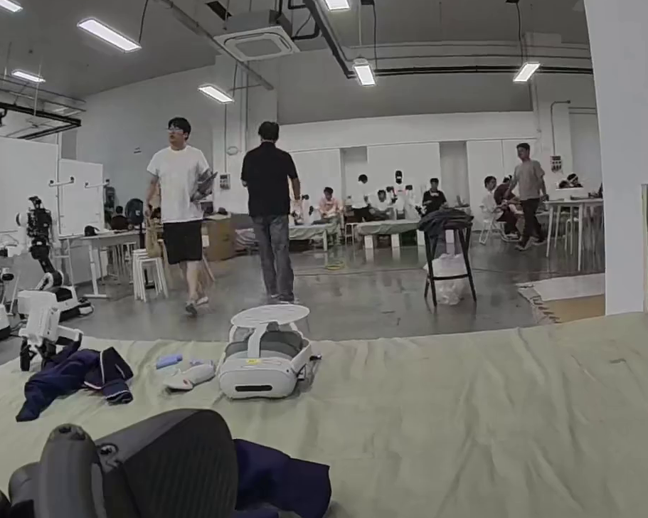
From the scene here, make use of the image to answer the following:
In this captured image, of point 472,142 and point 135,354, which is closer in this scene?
point 135,354

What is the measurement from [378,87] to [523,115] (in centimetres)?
292.5

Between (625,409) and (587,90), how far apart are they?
26.590ft

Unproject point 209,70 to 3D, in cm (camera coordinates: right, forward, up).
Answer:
(-278.0, 834.3, 399.3)

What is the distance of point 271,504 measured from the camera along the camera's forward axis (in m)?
0.459

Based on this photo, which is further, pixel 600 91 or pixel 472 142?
pixel 472 142

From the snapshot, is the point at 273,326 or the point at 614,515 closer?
the point at 614,515

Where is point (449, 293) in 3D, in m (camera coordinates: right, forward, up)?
(0.993, 3.128, -0.285)

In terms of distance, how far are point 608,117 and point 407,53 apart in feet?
24.039

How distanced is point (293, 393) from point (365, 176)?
691.6cm

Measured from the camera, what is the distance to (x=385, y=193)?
7341 millimetres

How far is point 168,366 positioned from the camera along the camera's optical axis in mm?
1025

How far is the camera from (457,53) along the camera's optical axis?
7218 mm

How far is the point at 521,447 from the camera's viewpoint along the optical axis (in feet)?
1.623

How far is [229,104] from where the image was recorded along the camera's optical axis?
8180 mm

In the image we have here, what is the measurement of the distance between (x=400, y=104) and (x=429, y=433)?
299.00 inches

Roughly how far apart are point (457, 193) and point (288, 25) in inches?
162.14

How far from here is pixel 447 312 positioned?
3.026 meters

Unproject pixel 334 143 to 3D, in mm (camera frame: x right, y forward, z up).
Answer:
(141, 7620, 2189)

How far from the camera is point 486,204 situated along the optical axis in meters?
6.669

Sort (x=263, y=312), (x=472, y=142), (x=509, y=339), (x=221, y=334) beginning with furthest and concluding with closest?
(x=472, y=142), (x=221, y=334), (x=263, y=312), (x=509, y=339)

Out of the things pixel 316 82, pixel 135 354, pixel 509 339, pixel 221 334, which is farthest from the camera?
pixel 316 82

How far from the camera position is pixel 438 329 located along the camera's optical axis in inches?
105.22
